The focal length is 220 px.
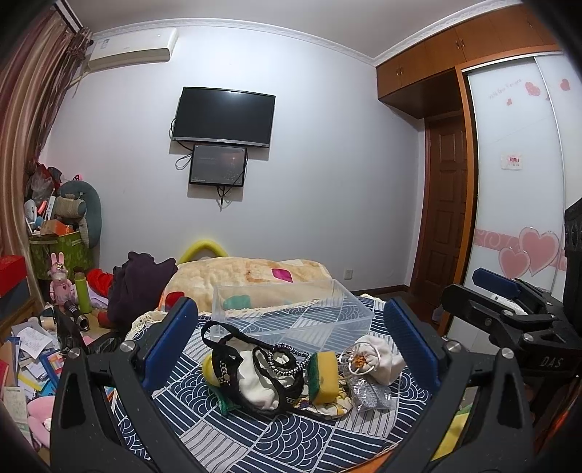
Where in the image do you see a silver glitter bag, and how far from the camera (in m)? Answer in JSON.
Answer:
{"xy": [370, 394], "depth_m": 0.216}

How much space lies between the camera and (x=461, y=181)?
1.660 metres

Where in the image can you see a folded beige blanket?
(254, 280)

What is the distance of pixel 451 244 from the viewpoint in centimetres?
178.1

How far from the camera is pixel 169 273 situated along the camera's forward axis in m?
0.800

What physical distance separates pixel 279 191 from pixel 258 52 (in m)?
1.277

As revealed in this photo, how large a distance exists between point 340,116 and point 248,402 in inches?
81.61

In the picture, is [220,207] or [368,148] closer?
[220,207]

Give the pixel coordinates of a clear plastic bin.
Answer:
[291,309]

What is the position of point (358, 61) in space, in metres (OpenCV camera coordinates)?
(0.695, -1.812, 1.736)

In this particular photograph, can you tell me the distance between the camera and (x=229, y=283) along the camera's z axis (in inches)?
31.51

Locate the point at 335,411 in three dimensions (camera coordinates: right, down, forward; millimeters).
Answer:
(53, 212, 203)

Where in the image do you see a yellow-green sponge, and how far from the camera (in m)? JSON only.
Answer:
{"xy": [323, 378], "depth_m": 0.223}

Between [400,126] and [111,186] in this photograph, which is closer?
[111,186]

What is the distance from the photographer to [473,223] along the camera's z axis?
1085 millimetres

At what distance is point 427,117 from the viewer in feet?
6.465

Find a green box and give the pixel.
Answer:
(63, 247)

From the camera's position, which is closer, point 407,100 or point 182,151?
point 182,151

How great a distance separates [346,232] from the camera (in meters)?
1.991

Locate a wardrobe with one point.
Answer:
(516,189)

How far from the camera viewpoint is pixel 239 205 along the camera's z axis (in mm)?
1643

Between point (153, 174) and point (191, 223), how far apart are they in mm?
480

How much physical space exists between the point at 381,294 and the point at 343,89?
215.0cm
